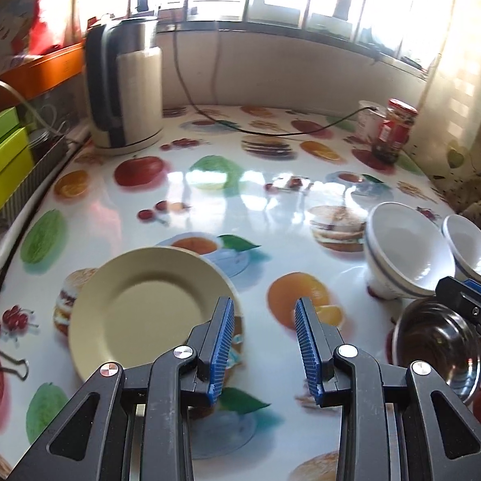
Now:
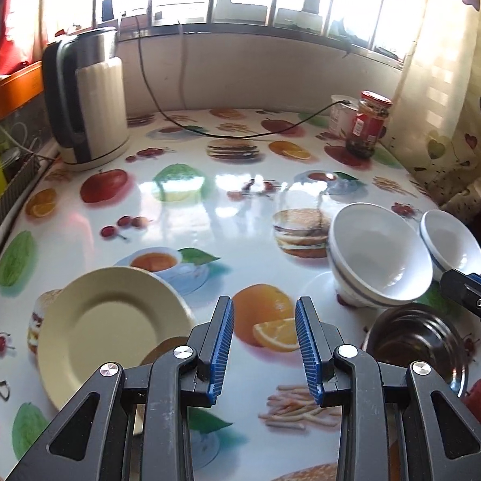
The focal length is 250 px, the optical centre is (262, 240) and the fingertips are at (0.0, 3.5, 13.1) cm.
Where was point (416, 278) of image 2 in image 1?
[440, 274]
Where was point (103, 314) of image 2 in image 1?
[144, 293]
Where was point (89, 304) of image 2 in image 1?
[128, 283]
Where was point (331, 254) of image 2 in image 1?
[369, 245]
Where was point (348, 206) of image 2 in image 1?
[382, 204]
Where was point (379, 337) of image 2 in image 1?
[407, 326]
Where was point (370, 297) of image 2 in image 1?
[405, 287]
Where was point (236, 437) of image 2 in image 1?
[272, 418]
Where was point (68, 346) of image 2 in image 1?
[104, 325]
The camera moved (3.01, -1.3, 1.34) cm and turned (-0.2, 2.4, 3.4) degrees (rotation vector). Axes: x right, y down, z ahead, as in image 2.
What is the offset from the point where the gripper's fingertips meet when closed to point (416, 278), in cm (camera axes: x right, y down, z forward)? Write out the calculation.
Same point in image 1: (440, 274)
Lens distortion: too large to triangulate
Depth ~ 20.1 cm
Right of the camera ~ 14.5 cm
Down from the camera ~ 3.6 cm
From the fingertips = (right, down, depth) - fingertips = (14.5, 3.6, 20.1) - (0.0, 3.5, 13.1) = (14.5, 0.1, 7.0) cm
Would the fingertips close on that exact spot? no
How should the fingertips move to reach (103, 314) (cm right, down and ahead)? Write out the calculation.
Same point in image 1: (144, 293)
Lens distortion: too large to triangulate
Depth ~ 17.7 cm
Right of the camera ~ -13.7 cm
Down from the camera ~ 6.3 cm
From the fingertips = (right, down, depth) - fingertips = (-13.7, 6.3, 17.7) - (0.0, 3.5, 13.1) = (-13.7, 2.8, 4.6) cm
Would the fingertips close on that exact spot? no
